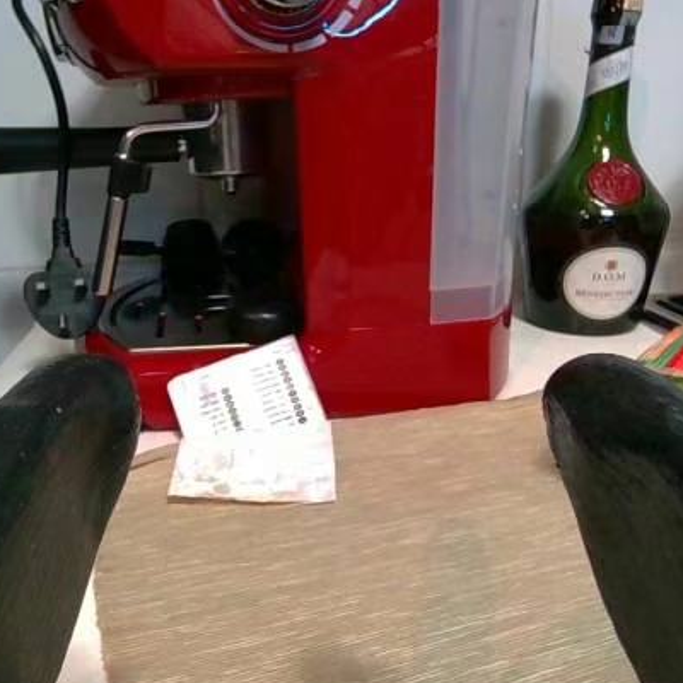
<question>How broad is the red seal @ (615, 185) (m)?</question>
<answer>About 0.038m, judging by the image.</answer>
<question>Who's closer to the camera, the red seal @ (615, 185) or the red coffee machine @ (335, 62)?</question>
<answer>The red coffee machine is closer to the camera.</answer>
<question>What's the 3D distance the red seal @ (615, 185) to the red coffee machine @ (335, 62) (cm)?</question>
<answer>Approximately 25.4cm.</answer>
